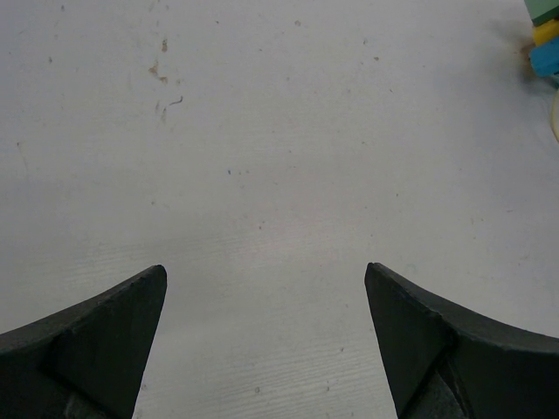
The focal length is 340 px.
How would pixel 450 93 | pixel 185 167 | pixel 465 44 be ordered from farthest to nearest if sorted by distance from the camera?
pixel 465 44
pixel 450 93
pixel 185 167

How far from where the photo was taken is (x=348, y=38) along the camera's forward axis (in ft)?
1.40

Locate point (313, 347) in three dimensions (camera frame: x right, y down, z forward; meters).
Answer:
(0.026, 0.125, 0.313)

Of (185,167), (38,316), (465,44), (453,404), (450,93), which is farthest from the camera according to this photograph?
(465,44)

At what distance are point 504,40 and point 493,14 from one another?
4.8cm

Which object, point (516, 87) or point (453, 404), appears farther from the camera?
point (516, 87)

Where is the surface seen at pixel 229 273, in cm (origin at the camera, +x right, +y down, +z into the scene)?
(-5.1, 5.6, 31.1)

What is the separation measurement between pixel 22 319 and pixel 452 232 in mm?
421

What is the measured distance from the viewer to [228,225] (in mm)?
323

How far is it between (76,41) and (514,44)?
59.0 centimetres

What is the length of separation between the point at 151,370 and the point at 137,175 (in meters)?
0.17

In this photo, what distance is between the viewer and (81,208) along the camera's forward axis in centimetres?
29.3

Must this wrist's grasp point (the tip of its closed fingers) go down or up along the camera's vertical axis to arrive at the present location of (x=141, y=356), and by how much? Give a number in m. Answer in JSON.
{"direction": "down", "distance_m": 0.027}

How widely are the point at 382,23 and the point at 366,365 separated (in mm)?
421

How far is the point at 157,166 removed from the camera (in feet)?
1.05

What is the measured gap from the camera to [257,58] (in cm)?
38.2

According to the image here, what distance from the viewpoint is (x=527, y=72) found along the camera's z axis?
50.4 centimetres

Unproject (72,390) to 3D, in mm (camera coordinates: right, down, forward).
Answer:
(-51, 43, 81)

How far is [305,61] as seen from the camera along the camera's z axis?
39.9 cm

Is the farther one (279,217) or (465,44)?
(465,44)

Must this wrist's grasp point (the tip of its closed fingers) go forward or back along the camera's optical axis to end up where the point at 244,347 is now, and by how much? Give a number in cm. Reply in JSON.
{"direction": "forward", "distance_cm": 15.0}

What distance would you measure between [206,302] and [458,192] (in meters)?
0.32

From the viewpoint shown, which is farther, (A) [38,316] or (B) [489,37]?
(B) [489,37]

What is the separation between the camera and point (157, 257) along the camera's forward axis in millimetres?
299

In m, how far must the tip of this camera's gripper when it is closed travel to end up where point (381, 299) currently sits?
0.05

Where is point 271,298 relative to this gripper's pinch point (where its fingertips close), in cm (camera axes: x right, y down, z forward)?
(-0.5, 5.6, 16.7)

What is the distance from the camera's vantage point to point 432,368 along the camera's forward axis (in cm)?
8.5
